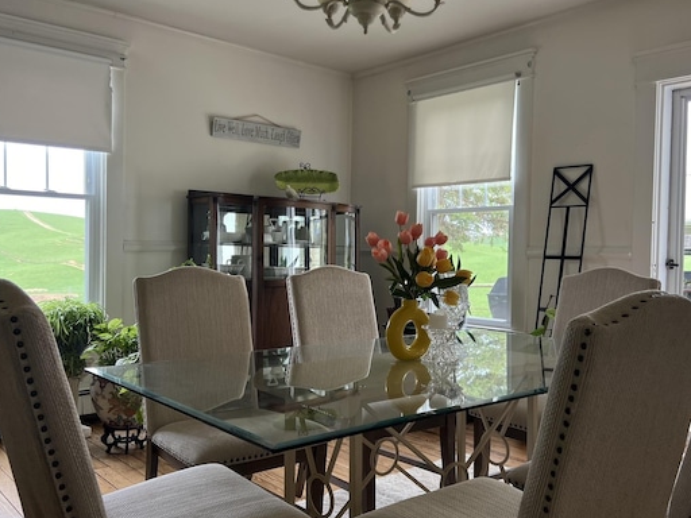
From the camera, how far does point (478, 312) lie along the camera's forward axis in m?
4.62

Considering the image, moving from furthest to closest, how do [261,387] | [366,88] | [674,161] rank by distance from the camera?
[366,88], [674,161], [261,387]

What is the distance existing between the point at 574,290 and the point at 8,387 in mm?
2311

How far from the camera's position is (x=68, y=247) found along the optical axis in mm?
4160

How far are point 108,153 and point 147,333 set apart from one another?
2169 millimetres

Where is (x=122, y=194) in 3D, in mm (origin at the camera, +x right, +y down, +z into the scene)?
(-1404, -403, 4241)

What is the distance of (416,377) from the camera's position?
2.00 meters

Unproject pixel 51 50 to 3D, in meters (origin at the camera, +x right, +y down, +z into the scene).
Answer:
(-1.70, -1.21, 3.92)

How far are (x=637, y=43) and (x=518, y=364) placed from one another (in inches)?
92.4

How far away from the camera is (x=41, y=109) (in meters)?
3.89

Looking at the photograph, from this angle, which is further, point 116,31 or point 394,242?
point 394,242

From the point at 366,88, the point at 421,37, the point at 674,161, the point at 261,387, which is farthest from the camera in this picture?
the point at 366,88

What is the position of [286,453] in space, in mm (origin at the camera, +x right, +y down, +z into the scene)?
(-166, 555, 1895)

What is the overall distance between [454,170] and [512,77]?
74cm

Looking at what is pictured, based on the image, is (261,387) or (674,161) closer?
(261,387)

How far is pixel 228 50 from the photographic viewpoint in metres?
4.72

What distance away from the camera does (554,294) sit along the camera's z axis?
4.05 metres

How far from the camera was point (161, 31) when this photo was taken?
4.40 meters

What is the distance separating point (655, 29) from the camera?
3.59m

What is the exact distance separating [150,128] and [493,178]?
7.45ft

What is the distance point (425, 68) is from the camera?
16.0 feet

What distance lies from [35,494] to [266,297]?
3.15m

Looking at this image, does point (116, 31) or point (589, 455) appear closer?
point (589, 455)
